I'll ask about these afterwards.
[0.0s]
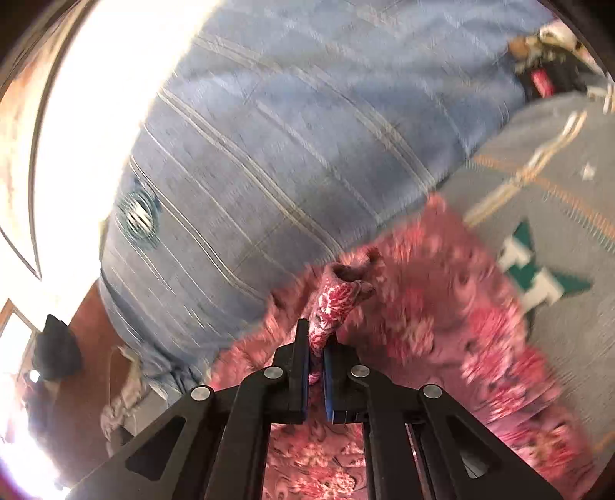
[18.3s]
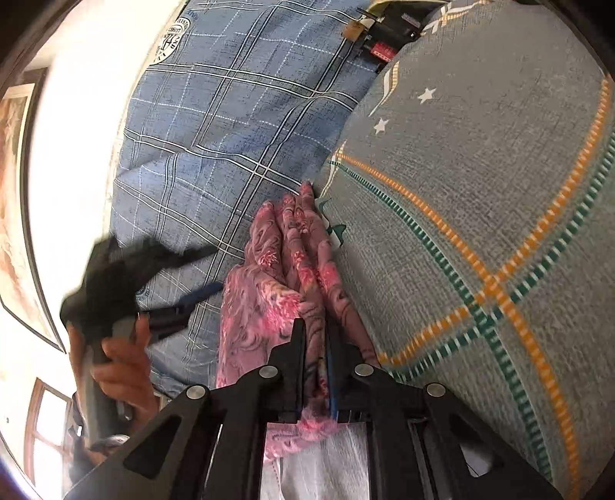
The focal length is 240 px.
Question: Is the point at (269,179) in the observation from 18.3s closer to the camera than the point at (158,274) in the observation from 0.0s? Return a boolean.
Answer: true

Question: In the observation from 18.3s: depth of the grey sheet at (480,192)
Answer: approx. 7.2 cm

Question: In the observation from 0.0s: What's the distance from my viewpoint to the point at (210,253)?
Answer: approx. 38.0 cm

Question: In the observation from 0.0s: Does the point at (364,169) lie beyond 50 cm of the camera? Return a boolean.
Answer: false

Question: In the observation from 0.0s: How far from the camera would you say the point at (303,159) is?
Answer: approx. 28.3 cm

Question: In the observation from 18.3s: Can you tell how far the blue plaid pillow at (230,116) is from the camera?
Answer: approx. 32.2 cm

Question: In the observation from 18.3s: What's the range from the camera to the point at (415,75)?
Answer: approx. 13.4 cm

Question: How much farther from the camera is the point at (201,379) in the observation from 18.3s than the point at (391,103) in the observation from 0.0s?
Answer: 42.2 cm

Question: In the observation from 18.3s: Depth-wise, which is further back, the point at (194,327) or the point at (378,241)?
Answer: the point at (194,327)

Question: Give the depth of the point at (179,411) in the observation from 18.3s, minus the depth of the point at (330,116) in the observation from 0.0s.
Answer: -19.5 cm

